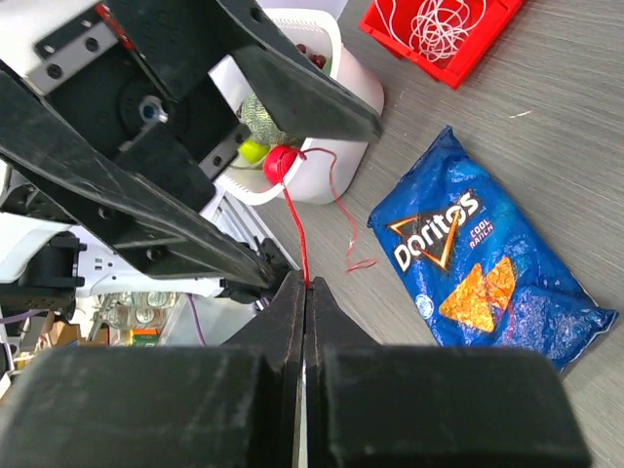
Q1. Splitting the image down the middle, would the left piece hold less or more of the blue chip bag seen at [486, 283] than the right piece?
A1. Less.

Q2. To turn away from the red crate seen at [453, 70], should the wrist camera pan right or left?
A2. Left.

Q3. Sharing only one half of the picture, right or left, which half would mostly leave out the red crate seen at [453, 70]?
A3. Left.

